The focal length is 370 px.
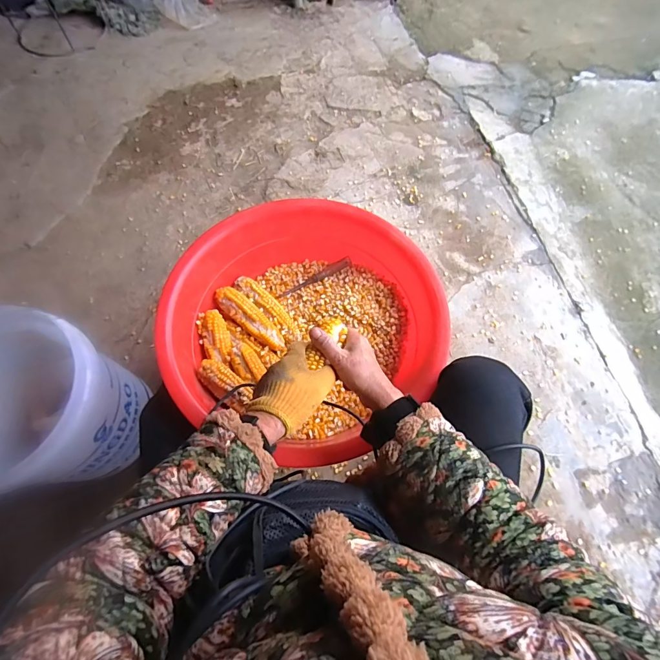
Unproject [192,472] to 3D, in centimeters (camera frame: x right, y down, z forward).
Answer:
(-12.3, 12.8, 33.3)

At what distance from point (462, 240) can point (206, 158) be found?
3.009ft

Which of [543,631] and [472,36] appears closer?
[543,631]

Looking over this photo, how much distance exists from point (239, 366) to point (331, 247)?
29.6 cm

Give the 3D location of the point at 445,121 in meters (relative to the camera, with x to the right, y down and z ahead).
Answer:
(0.433, -0.785, 1.398)

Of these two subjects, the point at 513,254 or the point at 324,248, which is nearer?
the point at 324,248

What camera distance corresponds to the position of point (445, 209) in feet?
4.022

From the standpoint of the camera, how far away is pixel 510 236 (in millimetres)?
1192

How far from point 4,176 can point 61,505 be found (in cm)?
104.0

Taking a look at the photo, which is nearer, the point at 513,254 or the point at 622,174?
the point at 513,254

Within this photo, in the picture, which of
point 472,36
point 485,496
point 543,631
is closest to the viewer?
point 543,631

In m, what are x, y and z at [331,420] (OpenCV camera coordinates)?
(0.003, 0.155, 0.641)

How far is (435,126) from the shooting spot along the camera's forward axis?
138.0 centimetres

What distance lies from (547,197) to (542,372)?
641 mm

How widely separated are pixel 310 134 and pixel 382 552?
1388 millimetres

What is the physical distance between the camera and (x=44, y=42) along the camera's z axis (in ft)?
4.875

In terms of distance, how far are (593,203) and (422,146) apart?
0.623 metres

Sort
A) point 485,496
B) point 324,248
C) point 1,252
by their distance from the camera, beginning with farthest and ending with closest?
point 1,252, point 324,248, point 485,496

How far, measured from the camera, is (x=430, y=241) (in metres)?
1.176

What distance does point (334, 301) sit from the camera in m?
0.695

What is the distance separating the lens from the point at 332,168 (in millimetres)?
1287

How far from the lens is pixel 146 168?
4.121 ft

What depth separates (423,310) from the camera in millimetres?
630
